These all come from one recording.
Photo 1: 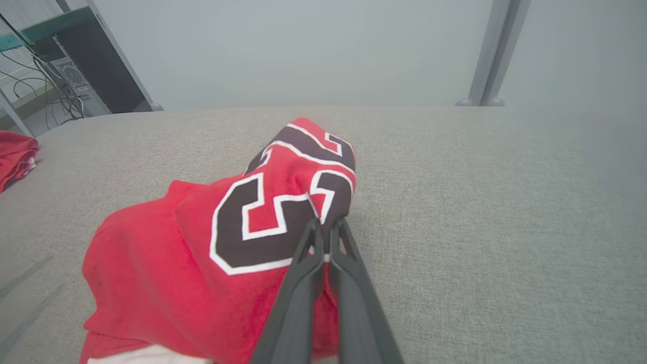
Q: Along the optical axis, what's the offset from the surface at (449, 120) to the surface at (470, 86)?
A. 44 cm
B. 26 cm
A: B. 26 cm
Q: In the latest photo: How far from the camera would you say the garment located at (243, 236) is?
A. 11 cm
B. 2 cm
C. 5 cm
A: A. 11 cm
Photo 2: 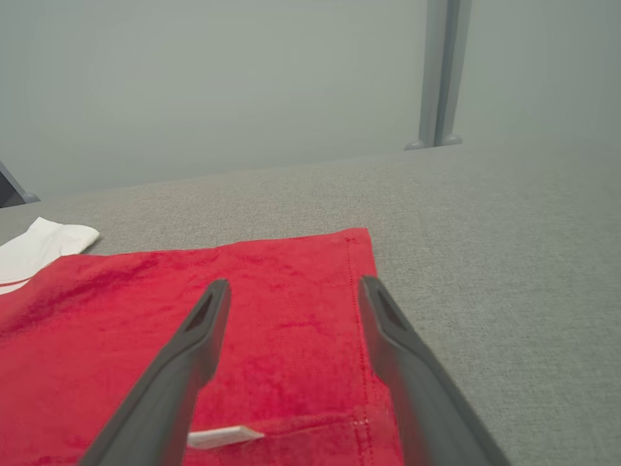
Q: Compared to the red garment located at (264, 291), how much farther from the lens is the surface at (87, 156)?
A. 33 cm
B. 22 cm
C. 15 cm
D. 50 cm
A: D. 50 cm
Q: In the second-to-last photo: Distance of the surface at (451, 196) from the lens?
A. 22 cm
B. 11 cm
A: A. 22 cm
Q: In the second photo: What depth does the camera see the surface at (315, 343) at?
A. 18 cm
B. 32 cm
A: A. 18 cm
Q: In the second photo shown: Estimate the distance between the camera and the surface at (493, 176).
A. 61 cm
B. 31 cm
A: B. 31 cm
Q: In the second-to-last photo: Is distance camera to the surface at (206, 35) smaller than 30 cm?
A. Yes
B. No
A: B. No
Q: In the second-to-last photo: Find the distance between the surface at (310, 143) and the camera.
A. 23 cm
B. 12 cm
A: B. 12 cm
